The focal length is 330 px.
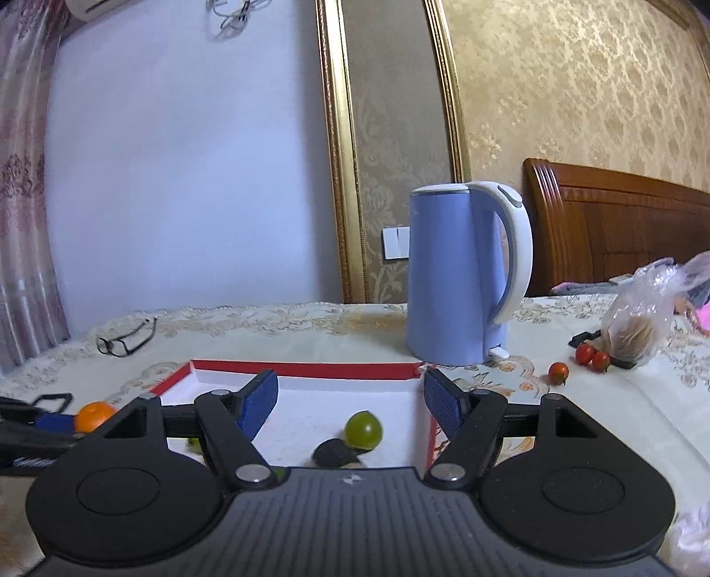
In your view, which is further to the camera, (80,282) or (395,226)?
(80,282)

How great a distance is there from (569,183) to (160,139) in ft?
4.621

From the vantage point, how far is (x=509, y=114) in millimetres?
901

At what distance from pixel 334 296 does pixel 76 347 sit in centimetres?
77.9

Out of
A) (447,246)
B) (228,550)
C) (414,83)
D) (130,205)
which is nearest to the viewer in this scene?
(228,550)

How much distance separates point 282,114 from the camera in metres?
0.922

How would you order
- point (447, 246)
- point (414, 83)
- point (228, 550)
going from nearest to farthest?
point (228, 550) < point (447, 246) < point (414, 83)

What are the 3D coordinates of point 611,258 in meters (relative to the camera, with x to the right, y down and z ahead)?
(0.917, -0.134, 0.899)

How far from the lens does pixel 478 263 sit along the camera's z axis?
1.247ft

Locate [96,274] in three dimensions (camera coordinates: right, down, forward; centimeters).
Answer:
(-99.4, -8.6, 101.5)

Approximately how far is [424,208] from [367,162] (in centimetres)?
56.3

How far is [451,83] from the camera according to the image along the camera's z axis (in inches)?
32.46

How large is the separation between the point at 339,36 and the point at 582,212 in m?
0.959

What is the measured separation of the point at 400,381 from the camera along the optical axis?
35.7cm

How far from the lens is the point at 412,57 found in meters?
0.813

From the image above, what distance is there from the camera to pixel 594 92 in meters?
0.865

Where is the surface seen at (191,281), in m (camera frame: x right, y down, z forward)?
(-0.547, -0.051, 1.038)

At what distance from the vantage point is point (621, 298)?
317mm

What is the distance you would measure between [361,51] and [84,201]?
1148 mm

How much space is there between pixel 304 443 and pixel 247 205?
86.9 cm

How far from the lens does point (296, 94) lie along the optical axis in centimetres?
90.6

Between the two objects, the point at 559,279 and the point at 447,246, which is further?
the point at 559,279

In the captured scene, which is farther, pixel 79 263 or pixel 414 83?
pixel 79 263
